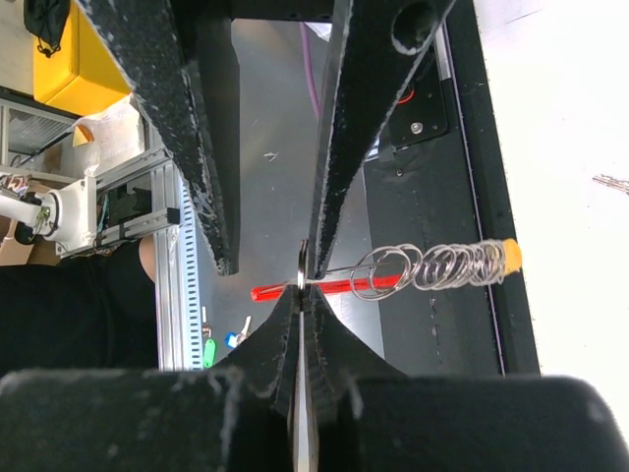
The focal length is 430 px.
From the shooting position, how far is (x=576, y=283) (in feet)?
1.325

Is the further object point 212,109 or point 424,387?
point 212,109

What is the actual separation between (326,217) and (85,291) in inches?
39.88

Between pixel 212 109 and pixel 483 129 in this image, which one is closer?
pixel 212 109

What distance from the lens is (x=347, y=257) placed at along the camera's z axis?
21.60 inches

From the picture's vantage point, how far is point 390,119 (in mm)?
520

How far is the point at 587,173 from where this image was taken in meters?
0.406

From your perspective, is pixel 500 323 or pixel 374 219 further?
pixel 374 219

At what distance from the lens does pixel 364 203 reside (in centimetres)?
54.1

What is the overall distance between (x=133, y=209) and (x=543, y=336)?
2.434ft

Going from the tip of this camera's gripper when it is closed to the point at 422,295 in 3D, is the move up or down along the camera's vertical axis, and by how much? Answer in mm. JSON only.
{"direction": "down", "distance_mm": 49}

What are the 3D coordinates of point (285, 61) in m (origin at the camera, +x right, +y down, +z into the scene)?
(-0.044, -0.264, 0.641)

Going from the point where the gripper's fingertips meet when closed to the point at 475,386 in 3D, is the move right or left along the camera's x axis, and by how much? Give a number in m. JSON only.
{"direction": "right", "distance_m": 0.017}

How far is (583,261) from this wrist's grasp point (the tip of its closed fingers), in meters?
0.361

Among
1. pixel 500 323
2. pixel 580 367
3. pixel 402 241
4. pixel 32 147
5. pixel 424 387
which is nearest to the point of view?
pixel 424 387

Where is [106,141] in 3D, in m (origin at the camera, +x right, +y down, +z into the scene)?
(-1.152, -0.526, 2.319)

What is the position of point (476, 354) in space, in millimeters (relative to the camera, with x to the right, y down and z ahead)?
(172, 126, 451)

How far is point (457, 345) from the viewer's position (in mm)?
463

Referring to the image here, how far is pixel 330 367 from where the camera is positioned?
7.6cm

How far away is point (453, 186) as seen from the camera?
47.8 cm

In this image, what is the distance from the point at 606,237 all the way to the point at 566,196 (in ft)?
0.170

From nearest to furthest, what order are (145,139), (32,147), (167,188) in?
(167,188) < (145,139) < (32,147)

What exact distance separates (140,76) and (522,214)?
0.428 meters

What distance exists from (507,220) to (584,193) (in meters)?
0.072

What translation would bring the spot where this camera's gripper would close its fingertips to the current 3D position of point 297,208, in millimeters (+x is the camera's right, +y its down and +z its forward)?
(-21, -58, 455)

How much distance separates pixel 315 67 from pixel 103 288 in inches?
28.33

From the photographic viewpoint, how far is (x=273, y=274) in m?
0.618
